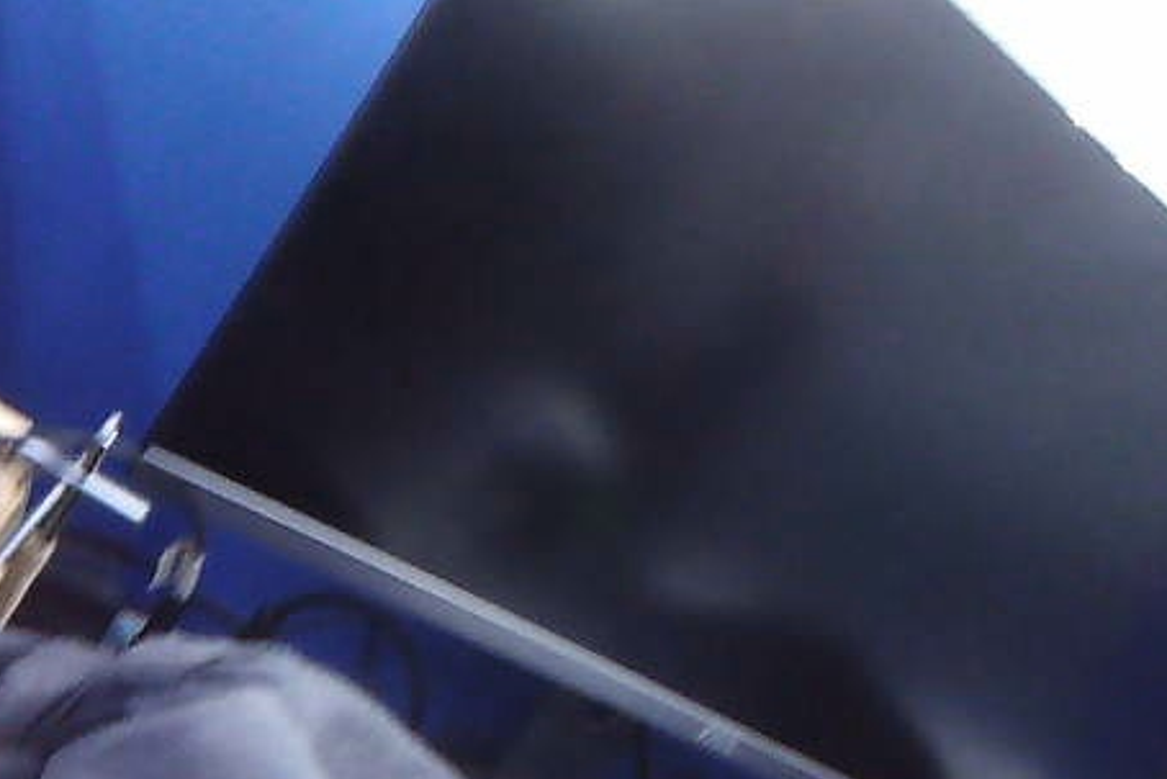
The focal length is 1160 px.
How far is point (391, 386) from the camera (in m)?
0.481
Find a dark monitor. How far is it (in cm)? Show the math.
Position in the image: (710, 343)
Edge pixels: (604, 695), (1012, 62)
Apparent size = √((1012 − 604)² + (695 − 62)²) = 753 px
Real size ≈ 35.3 cm
Distance from the camera = focal length × real size / apparent size = 1160 × 35.3 / 753 = 54.4 cm
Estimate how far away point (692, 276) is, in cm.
51.6
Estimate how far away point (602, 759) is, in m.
0.648
